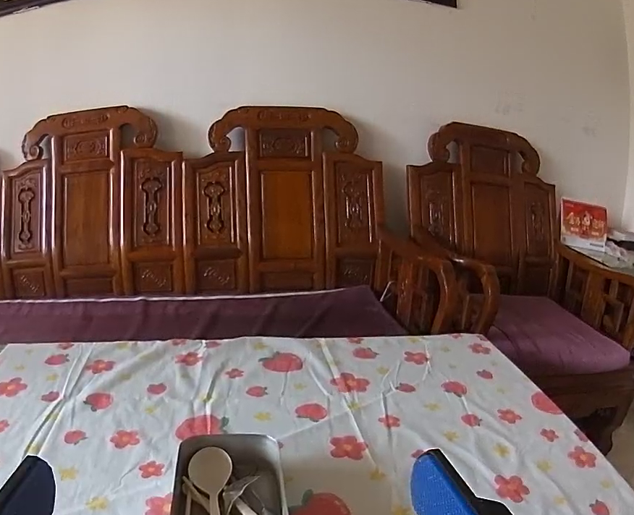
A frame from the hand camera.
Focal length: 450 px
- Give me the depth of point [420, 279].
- 122.3 cm.
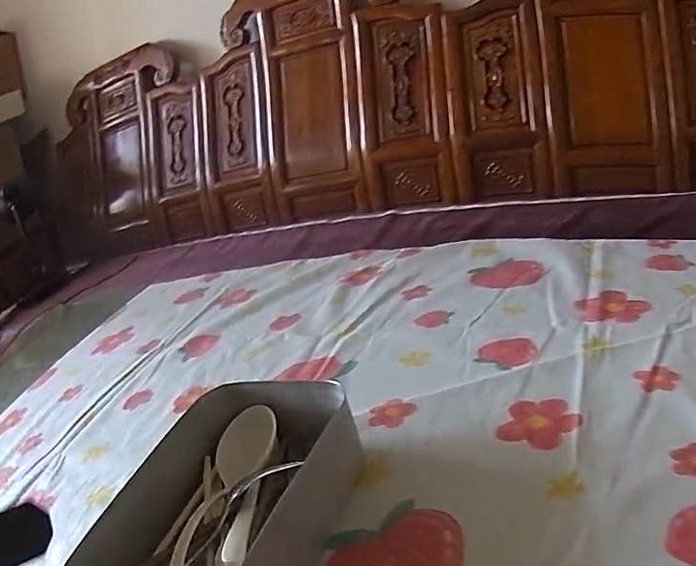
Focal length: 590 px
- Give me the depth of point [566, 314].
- 50.0 cm.
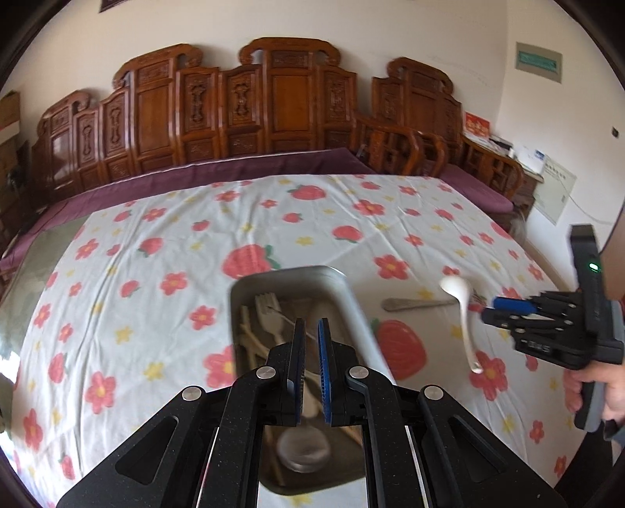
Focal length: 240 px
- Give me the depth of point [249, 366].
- 21.6 cm.
